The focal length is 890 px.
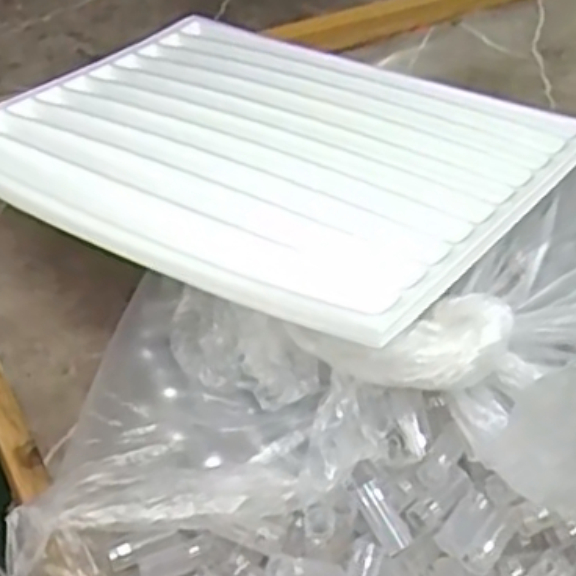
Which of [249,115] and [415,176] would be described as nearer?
[415,176]

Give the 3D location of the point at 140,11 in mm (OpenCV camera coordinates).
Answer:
(-160, -298, 956)

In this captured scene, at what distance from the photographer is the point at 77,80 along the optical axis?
0.729 meters

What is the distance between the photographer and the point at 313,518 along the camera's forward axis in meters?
0.495

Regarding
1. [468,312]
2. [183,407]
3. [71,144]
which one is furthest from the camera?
[71,144]

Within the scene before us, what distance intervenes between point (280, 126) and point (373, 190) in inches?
4.20

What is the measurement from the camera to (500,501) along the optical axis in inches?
19.80

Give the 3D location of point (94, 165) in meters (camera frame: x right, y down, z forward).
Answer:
(-0.136, -0.087, 0.625)

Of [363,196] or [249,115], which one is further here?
[249,115]

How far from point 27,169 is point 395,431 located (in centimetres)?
30.9

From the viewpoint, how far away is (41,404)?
0.597 meters

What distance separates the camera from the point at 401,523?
0.518m

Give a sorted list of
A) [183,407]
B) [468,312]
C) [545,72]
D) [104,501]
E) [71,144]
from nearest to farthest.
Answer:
1. [104,501]
2. [468,312]
3. [183,407]
4. [71,144]
5. [545,72]

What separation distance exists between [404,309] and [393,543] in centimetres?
13.3

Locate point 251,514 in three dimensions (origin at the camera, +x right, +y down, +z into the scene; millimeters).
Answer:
(-20, 120, 476)

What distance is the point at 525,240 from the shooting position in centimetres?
59.6

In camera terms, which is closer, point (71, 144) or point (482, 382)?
point (482, 382)

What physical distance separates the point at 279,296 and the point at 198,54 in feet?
1.182

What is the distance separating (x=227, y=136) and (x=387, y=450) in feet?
0.840

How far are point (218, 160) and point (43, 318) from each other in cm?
17.9

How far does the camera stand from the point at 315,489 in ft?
1.628

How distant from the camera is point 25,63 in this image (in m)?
0.879

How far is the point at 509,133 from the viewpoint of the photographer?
643 mm
